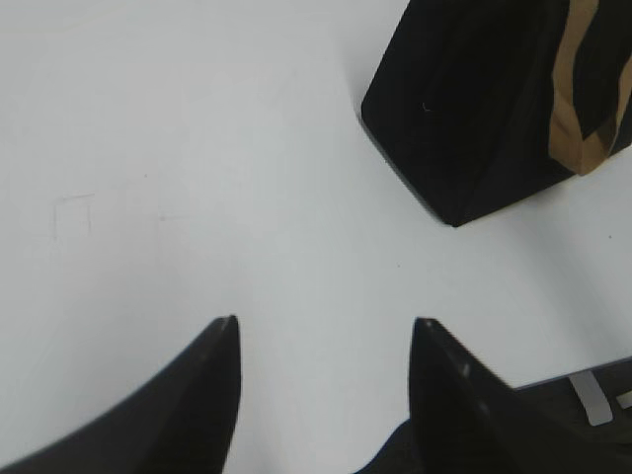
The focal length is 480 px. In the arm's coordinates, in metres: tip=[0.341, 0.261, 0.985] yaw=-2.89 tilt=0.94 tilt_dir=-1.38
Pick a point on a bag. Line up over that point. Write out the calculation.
Bag: pixel (464, 118)
Going straight down, the gripper lands at: (291, 471)
Gap right in the image ≈ 0.120 m
Gap up in the image ≈ 0.233 m
Image right, in the arm's axes = (cos(yaw), sin(yaw)) = (cos(-2.89), sin(-2.89)) = (-0.969, -0.249)
Image up, in the arm's axes = (-sin(yaw), cos(yaw)) = (0.249, -0.969)
Move = gap right × image right + gap up × image up = 0.120 × (-0.969, -0.249) + 0.233 × (0.249, -0.969) = (-0.058, -0.256) m
Target = tip + move = (0.341, 0.261) + (-0.058, -0.256) = (0.283, 0.005) m
Distance to move = √((-0.058)² + (-0.256)²) = 0.262 m
Lined up before the move (within 0.02 m)? 0.262 ≥ 0.02, so no
